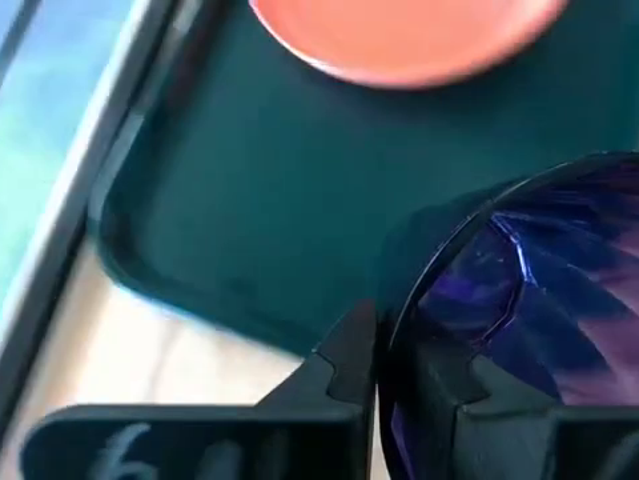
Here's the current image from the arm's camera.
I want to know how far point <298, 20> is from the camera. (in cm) Its depth is about 33.8 centimeters.
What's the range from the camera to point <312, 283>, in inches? 11.7 inches.
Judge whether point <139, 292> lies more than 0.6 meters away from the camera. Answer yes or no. no
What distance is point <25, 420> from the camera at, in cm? 31.3 centimeters from the camera.
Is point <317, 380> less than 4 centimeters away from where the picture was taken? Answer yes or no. no
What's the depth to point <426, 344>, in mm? Point <426, 344> sits about 77 millimeters away.
